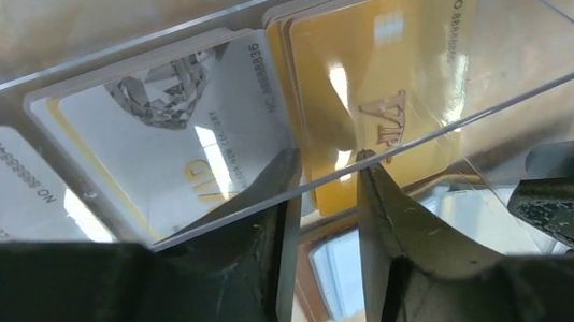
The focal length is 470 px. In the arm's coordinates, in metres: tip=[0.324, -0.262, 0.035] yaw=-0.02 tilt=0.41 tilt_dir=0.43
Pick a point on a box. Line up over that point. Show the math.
Box: pixel (550, 73)
Where the gripper would land: (317, 150)
Error right in the image ≈ 0.109 m
Error up in the image ≈ -0.005 m, ignoring height (the point only appears above the landing spot because of the viewpoint)
Image right, in the arm's axes = (cos(yaw), sin(yaw)) = (cos(-0.02), sin(-0.02)) = (1.000, -0.020)
Image up, in the arm's axes = (-sin(yaw), cos(yaw)) = (0.020, 1.000)
Move = error right · image right + error up · image up = 0.109 · (1.000, -0.020) + (-0.005) · (0.020, 1.000) = (0.109, -0.007) m
New position = tip + move = (0.324, -0.262) + (0.109, -0.007) = (0.433, -0.269) m
Distance to move = √(0.109² + (-0.007)²) = 0.109 m
Lined up already (within 0.02 m)? 0.109 ≥ 0.02, so no
